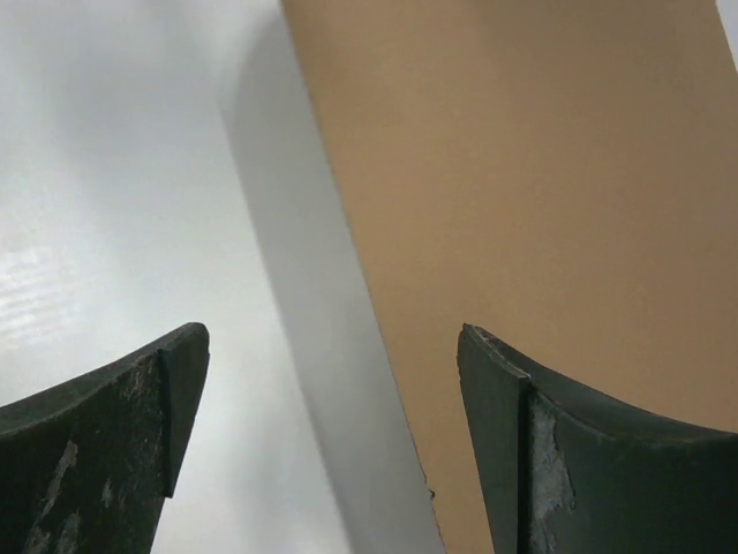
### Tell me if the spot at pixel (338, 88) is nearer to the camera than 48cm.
Yep

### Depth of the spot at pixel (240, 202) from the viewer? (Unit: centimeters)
~24cm

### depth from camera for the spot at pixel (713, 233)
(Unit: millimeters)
~256mm

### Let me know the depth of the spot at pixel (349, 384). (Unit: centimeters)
~25cm

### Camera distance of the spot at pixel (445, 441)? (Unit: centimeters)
~20cm

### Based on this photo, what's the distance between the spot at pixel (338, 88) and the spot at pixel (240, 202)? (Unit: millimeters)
~77mm

